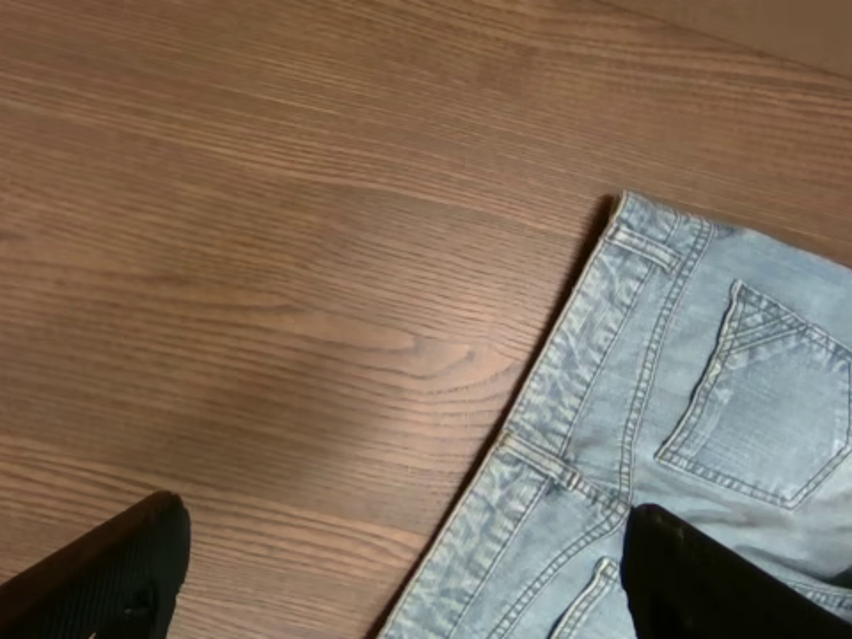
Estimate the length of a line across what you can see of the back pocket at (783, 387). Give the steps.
True size ≈ 12.6 cm
Opposite edges: (737, 491), (811, 326)
Size in pixels = √((811 - 737)² + (491 - 326)²) = 181 px
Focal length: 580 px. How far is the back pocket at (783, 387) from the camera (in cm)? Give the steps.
Distance from the camera = focal length · true size / size in pixels = 580 · 12.6 / 181 = 40.4 cm
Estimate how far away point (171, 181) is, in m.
0.362
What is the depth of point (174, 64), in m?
0.367
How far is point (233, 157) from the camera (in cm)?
36.7
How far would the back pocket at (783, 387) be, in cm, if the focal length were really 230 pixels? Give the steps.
Distance from the camera = focal length · true size / size in pixels = 230 · 12.6 / 181 = 16.0 cm
